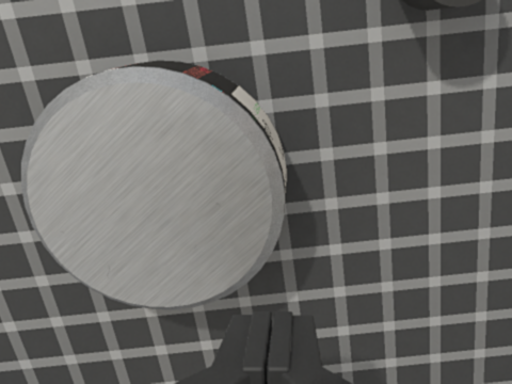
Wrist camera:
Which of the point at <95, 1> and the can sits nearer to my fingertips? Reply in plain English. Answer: For the point at <95, 1> versus the can, the item nearer the tool tip is the can.
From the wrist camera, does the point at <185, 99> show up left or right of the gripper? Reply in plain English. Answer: To reach the point at <185, 99>, the hand has to go left.
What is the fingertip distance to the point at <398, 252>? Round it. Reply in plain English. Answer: The straight-line distance between the gripper tips and the point at <398, 252> is 8 centimeters.
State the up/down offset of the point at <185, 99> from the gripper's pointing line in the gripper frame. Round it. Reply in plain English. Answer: From the hand camera's perspective, the point at <185, 99> is offset from the gripper centerline by 6 centimeters up.
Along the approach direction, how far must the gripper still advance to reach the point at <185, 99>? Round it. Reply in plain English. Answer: The forward offset of the point at <185, 99> from the gripper's fingertips along the gripper's pointing direction is 3 centimeters.
